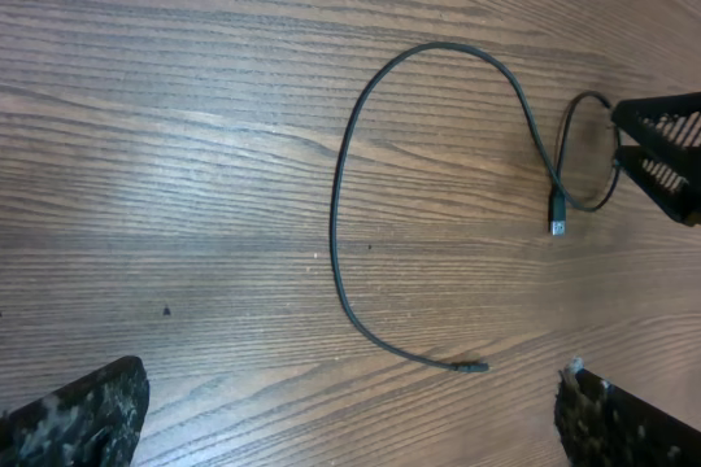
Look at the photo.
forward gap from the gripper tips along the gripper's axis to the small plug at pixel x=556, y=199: 309 mm
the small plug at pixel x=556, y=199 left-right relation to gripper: Right
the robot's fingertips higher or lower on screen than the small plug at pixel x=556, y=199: Lower
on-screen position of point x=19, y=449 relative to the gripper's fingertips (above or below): Below
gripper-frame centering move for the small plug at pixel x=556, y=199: 192 mm to the right and 76 mm down
